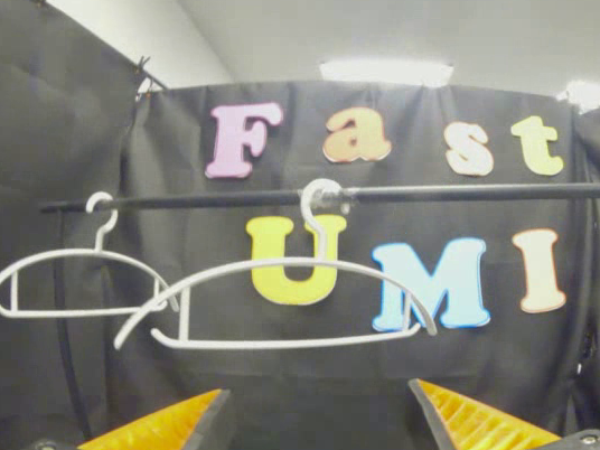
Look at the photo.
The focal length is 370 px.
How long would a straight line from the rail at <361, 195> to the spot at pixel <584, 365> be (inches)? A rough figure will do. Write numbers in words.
Thirty-five inches.
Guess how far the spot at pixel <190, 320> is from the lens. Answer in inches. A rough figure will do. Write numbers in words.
Forty-two inches.
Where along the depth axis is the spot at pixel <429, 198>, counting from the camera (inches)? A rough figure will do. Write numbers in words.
Fourteen inches.
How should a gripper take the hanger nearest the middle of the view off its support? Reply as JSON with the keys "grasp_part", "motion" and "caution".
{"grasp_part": "the neck just below the hook, or the top of the curved frame", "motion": "lift until the hook clears the rod, then draw it away", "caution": "grip gently so the thin frame does not bend, and avoid bumping the other hanger"}
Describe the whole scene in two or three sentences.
Two white clothes hangers are in front of a black fabric backdrop, with a dark horizontal rod running across the view. Colorful cut-out letters on the backdrop spell "Fast UMI". The orange-and-black fingers of a gripper reach in from the bottom edge, and bright ceiling lights show above the backdrop.
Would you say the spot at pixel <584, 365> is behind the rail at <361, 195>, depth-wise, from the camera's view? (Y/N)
Y.
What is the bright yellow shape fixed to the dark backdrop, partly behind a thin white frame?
A cut-out letter U
